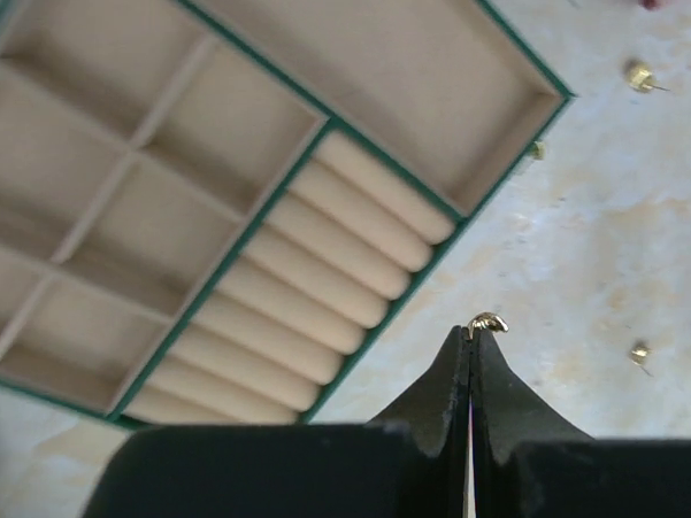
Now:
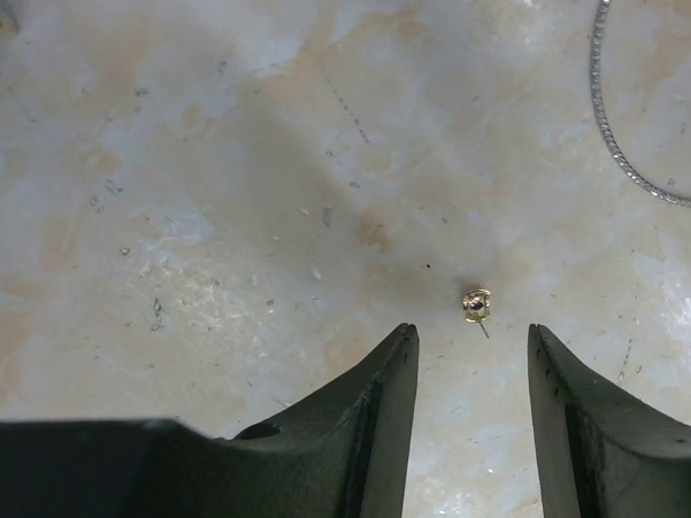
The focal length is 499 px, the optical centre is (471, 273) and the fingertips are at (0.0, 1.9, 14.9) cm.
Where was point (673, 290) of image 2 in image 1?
out of view
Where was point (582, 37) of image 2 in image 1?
out of view
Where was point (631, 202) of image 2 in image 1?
out of view
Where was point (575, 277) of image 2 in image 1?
[685, 353]
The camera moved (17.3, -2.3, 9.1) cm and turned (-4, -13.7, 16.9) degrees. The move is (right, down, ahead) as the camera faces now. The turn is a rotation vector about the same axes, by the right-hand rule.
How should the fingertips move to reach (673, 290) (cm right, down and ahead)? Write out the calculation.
Match in image 1: out of view, so can't triangulate
Depth ≈ 19.4 cm
Right of the camera = (x - centre x) × depth / focal length = (673 - 471) × 19.4 / 499 = 7.9 cm
Down from the camera = (y - centre y) × depth / focal length = (290 - 273) × 19.4 / 499 = 0.7 cm
Offset = (right, down, depth) - fingertips = (7.9, 0.7, 19.4) - (0.0, 1.9, 14.9) = (7.9, -1.2, 4.5) cm
Is that point where the fingertips would close? no
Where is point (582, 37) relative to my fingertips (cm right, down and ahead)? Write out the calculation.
Match in image 1: out of view, so can't triangulate
Depth ≈ 15.0 cm
Right of the camera = (x - centre x) × depth / focal length = (582 - 471) × 15.0 / 499 = 3.3 cm
Down from the camera = (y - centre y) × depth / focal length = (37 - 273) × 15.0 / 499 = -7.1 cm
Offset = (right, down, depth) - fingertips = (3.3, -7.1, 15.0) - (0.0, 1.9, 14.9) = (3.3, -9.0, 0.1) cm
Is that point where the fingertips would close? no
